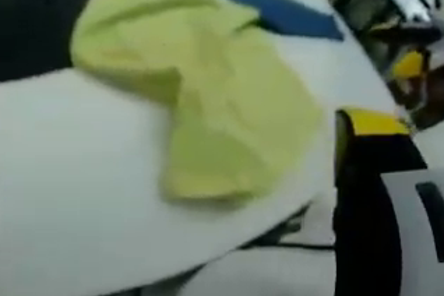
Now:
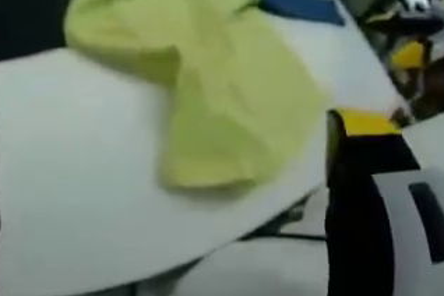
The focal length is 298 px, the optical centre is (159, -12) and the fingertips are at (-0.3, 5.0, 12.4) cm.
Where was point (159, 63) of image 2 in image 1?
[161, 84]
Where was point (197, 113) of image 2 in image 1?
[197, 130]
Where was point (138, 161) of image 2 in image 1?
[140, 176]
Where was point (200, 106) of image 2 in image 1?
[200, 124]
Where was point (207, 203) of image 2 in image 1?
[206, 214]
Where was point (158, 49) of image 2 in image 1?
[160, 70]
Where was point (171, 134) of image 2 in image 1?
[172, 149]
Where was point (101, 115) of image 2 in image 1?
[105, 132]
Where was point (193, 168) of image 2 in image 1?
[193, 181]
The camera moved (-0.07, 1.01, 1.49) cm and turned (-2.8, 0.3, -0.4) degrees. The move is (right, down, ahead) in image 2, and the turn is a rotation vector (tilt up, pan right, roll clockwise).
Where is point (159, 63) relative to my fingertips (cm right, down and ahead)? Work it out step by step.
Same point in image 1: (161, 84)
Lens distortion: small
Without the rotation = (161, 84) rotated by (2.8, -0.3, 0.4) degrees = (159, 68)
Parallax in y = 68 - 63 = 5 px, too small to triangulate
Depth ≈ 29.6 cm
Right of the camera ≈ 0.1 cm
Down from the camera ≈ 7.7 cm
From the fingertips = (right, down, depth) - fingertips = (0.1, 7.7, 29.6) - (-0.3, 5.0, 12.4) = (0.4, 2.7, 17.2) cm
Would the fingertips close on that exact spot? no
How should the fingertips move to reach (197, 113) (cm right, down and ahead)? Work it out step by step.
Same point in image 1: (197, 130)
Lens distortion: too large to triangulate
Depth ≈ 26.3 cm
Right of the camera ≈ 3.6 cm
Down from the camera ≈ 11.9 cm
From the fingertips = (right, down, depth) - fingertips = (3.6, 11.9, 26.3) - (-0.3, 5.0, 12.4) = (3.9, 6.9, 13.9) cm
Would the fingertips close on that exact spot? no
